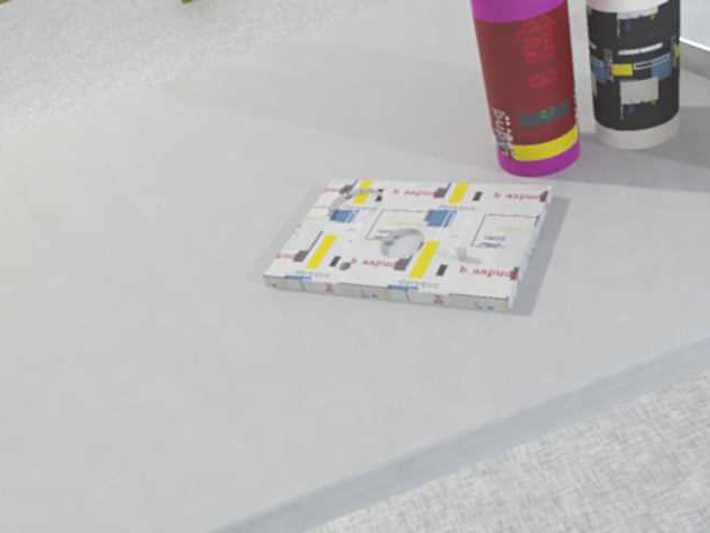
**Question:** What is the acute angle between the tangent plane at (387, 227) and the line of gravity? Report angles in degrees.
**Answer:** 89

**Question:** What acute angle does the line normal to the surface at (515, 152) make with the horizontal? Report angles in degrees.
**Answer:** 0

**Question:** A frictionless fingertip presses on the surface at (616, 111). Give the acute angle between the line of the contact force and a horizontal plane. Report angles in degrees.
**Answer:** 0

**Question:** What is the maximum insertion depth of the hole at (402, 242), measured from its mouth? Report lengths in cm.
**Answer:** 0.4

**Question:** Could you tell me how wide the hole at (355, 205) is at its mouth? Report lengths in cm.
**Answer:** 4.3

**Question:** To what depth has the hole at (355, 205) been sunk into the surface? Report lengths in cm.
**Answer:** 0.4

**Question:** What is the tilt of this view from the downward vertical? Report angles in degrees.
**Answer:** 52

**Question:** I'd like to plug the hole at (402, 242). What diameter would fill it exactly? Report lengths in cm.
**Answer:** 3.2

